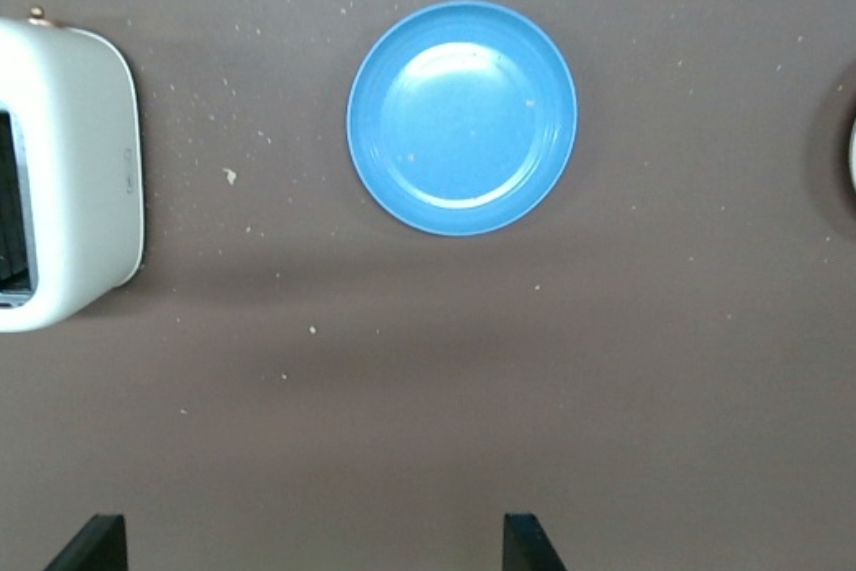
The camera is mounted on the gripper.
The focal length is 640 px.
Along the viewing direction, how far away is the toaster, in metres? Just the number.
0.422
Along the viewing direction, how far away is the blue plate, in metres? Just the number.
0.559
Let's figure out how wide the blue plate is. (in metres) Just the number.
0.196
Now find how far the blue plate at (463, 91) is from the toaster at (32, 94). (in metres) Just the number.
0.341
